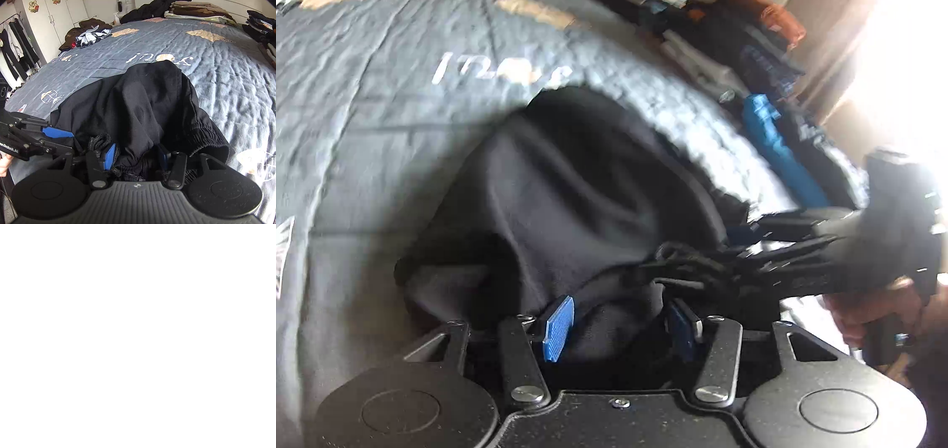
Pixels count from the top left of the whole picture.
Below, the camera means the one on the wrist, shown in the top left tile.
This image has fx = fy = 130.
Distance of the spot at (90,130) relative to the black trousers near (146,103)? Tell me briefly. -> It comes to 8.6 cm.
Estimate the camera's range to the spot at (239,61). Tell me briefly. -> Estimated at 27.9 cm.
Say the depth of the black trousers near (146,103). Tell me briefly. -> I'd estimate 17.4 cm.
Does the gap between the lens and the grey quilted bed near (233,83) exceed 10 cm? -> Yes.
